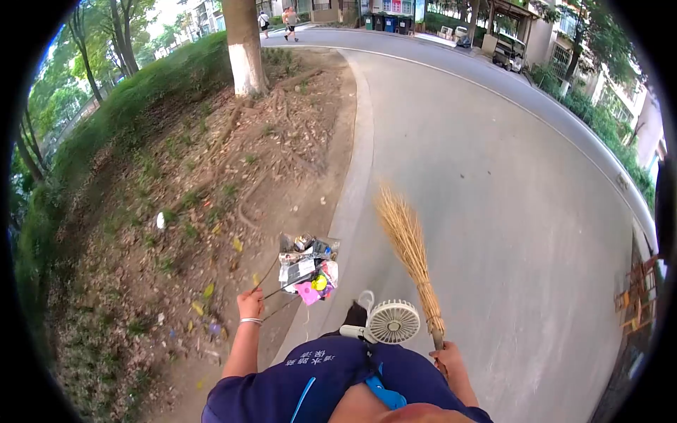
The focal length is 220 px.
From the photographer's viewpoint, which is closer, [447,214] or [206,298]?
[206,298]

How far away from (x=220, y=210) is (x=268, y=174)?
0.538 metres

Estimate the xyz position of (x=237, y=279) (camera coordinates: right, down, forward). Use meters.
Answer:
(-0.745, 0.488, 1.385)

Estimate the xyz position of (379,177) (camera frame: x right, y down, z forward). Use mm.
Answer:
(335, -297, 1894)

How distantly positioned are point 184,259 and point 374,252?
1.415 meters

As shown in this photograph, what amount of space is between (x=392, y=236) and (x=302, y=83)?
2.820m

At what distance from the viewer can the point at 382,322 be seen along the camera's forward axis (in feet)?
1.077

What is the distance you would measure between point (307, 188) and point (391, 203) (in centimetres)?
98.2

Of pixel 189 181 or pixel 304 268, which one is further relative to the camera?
pixel 189 181

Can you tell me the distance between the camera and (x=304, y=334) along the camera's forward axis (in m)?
1.162

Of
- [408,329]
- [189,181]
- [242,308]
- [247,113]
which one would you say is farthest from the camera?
[247,113]

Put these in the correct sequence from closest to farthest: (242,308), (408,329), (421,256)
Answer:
(408,329)
(242,308)
(421,256)

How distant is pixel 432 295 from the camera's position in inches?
26.95

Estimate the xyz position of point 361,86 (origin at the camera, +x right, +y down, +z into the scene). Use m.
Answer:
(0.300, -1.881, 2.885)

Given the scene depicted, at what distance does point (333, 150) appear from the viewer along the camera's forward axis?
212.7cm

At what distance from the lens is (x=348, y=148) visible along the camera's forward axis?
7.146ft

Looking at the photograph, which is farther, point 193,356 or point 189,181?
point 189,181

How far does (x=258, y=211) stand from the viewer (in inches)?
66.63

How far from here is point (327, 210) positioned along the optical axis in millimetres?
1807

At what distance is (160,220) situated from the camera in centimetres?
134.5

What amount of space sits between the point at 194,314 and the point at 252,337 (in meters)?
1.177

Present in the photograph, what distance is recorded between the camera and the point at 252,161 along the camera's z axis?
6.209 feet

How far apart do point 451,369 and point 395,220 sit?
0.720 meters
